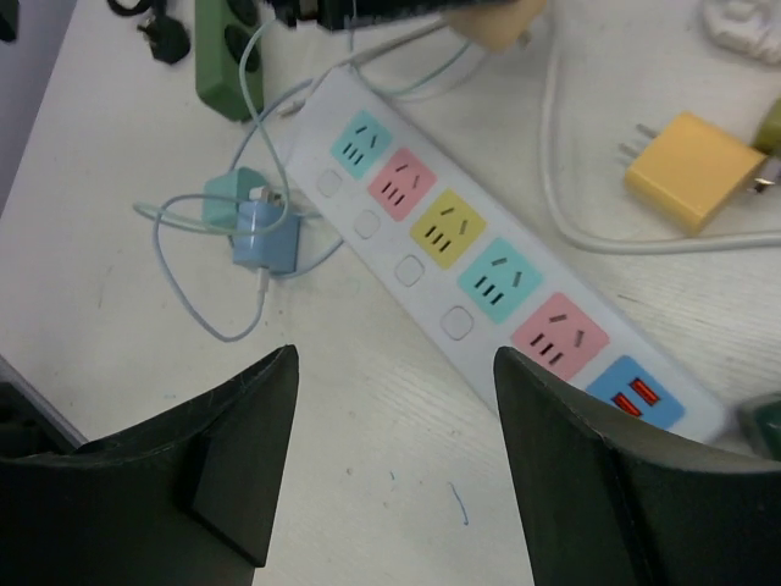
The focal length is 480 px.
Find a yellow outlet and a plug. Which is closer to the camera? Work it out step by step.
Yellow outlet: at (446, 231), depth ≈ 25.9 cm
Plug: at (692, 165), depth ≈ 21.4 cm
Depths: 21.4 < 25.9
Closer to the camera: plug
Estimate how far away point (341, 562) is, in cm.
29.8
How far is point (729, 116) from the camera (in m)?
0.233
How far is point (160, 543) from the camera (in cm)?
6.6
